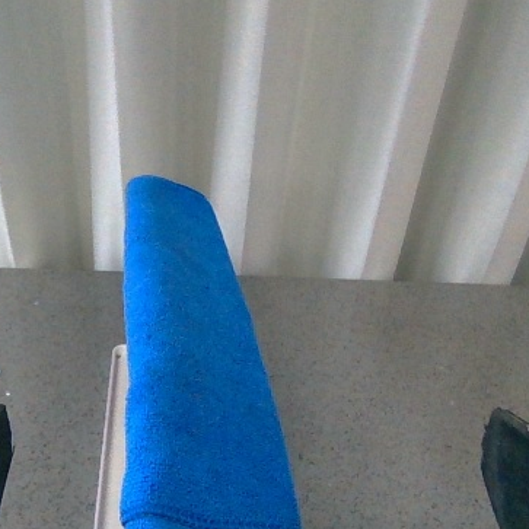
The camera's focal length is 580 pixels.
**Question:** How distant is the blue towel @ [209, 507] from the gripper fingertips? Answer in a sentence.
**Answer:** From the end effector fingertips to the blue towel @ [209, 507] it is 0.162m.

